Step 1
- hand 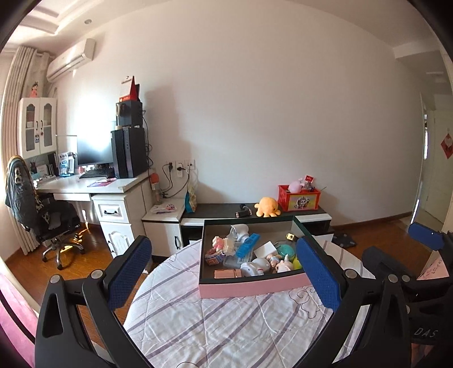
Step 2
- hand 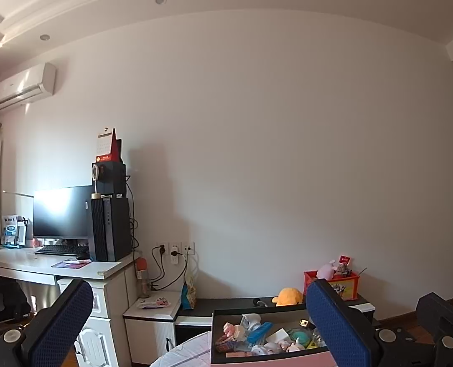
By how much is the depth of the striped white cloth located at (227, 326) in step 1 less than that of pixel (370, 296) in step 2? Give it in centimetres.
134.3 cm
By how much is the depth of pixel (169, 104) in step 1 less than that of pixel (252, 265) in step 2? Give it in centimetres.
29.2 cm
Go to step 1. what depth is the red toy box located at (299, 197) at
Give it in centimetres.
about 130.4 cm
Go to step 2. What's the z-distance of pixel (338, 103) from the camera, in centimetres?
about 170.1 cm
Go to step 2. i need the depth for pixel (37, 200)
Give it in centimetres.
about 150.1 cm
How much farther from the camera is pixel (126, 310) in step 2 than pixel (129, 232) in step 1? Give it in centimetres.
22.3 cm
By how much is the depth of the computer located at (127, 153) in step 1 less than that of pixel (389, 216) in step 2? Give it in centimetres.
53.0 cm
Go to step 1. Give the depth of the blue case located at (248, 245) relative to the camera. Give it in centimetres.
about 38.6 cm
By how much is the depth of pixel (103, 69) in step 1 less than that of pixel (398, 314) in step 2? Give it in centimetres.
37.5 cm
